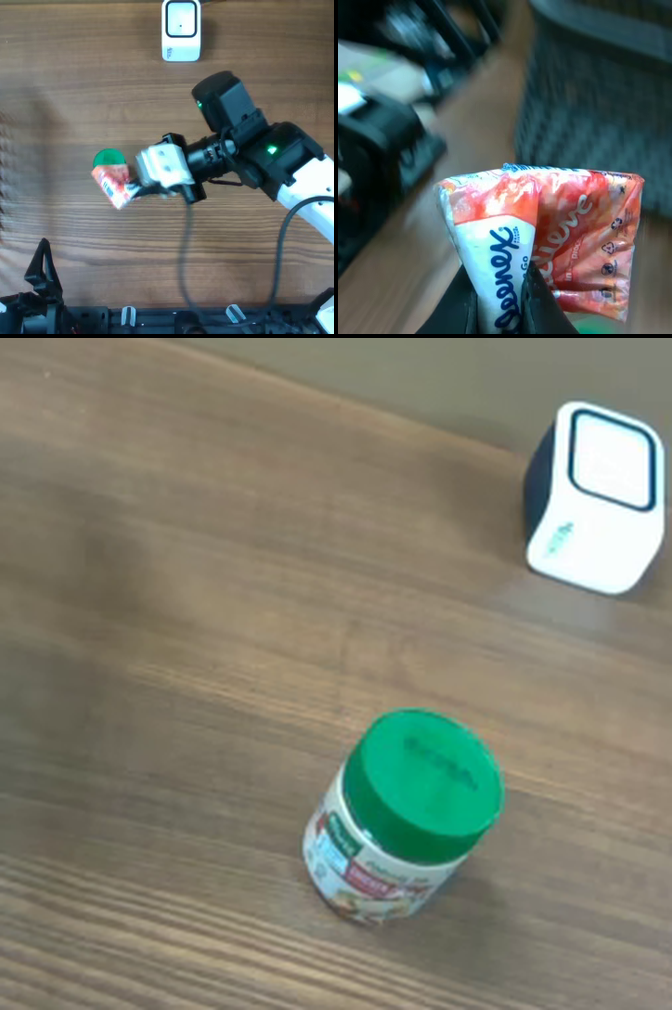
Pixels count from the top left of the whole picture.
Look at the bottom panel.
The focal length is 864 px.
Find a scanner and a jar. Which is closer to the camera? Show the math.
Scanner: pixel (593, 498), depth ≈ 61.7 cm
Jar: pixel (407, 814), depth ≈ 35.2 cm
Comparison: 35.2 < 61.7
Closer: jar
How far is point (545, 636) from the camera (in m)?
0.597
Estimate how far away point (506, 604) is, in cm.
60.9
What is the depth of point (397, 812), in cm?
35.2
